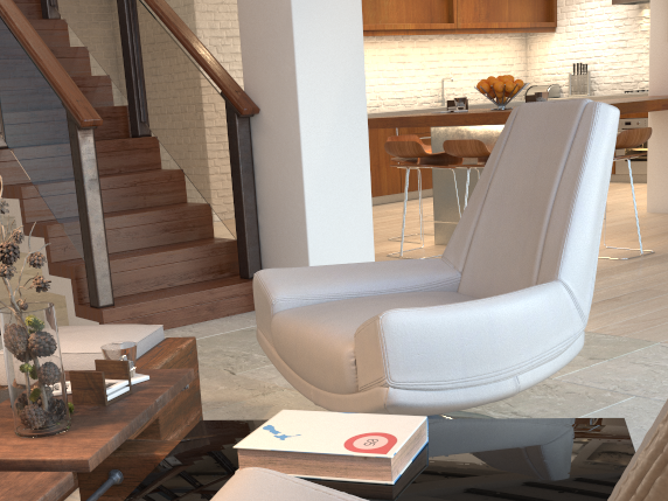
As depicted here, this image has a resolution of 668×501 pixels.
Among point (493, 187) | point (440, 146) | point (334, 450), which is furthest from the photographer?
point (440, 146)

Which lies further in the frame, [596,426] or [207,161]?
[207,161]

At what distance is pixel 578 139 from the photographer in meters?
3.01

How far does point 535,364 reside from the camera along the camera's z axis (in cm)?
273

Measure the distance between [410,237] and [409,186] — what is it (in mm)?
2891

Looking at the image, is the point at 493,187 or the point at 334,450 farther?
the point at 493,187

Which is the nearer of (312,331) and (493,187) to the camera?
(312,331)

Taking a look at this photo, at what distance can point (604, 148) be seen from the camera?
2.99 meters

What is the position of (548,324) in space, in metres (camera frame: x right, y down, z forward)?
(0.58, 0.20, 2.77)

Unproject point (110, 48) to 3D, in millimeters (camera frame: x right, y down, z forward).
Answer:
(-1348, -1203, 6280)

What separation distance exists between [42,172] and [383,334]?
3197 mm

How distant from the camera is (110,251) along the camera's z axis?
17.7ft

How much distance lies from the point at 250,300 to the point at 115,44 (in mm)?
1912

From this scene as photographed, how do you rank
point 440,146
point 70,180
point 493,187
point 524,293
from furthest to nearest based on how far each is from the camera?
point 440,146 → point 70,180 → point 493,187 → point 524,293

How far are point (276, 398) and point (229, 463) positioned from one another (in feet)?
5.51

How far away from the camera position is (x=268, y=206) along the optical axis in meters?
5.38

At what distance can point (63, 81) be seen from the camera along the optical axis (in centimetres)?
486

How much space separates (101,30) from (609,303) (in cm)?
344

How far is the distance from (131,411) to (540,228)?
1.37m

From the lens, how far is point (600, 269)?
5990 millimetres

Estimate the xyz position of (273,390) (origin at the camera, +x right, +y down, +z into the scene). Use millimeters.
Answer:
(-228, 531, 3822)

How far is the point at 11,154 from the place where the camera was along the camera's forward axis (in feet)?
18.1

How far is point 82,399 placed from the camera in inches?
93.5
